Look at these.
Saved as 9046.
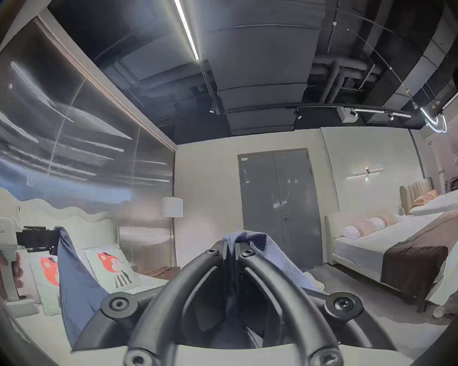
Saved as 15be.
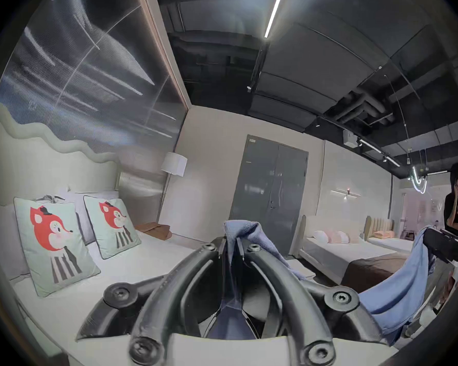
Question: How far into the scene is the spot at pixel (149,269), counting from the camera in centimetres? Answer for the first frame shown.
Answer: The spot at pixel (149,269) sits about 193 cm away.

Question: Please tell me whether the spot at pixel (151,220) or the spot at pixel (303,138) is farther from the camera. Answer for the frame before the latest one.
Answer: The spot at pixel (303,138), I'd say.

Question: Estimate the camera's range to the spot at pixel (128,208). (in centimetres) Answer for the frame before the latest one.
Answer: About 179 cm from the camera.

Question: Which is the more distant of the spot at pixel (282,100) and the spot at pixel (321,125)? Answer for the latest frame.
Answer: It's the spot at pixel (321,125).

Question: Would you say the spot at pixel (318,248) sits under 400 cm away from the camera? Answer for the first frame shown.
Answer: Yep

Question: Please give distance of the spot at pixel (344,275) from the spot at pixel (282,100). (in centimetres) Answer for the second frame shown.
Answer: It comes to 285 cm.

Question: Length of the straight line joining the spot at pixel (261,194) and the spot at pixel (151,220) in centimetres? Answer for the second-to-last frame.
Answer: Around 197 cm, point to point.

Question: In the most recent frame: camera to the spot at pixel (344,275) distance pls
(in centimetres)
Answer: Depth: 124 cm.

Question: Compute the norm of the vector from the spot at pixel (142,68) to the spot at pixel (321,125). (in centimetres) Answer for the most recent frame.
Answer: Looks like 382 cm.

